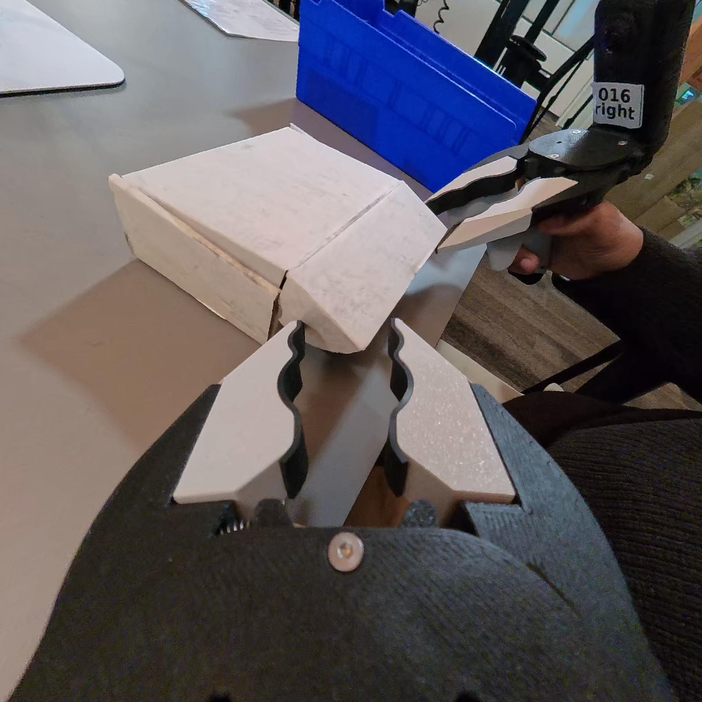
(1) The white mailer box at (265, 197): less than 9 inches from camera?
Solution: yes
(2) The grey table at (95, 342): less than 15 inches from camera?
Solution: yes
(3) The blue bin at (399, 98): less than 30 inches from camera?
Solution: yes
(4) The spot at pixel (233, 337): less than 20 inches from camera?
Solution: yes
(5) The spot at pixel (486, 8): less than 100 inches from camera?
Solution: no
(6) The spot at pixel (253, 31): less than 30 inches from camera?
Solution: yes
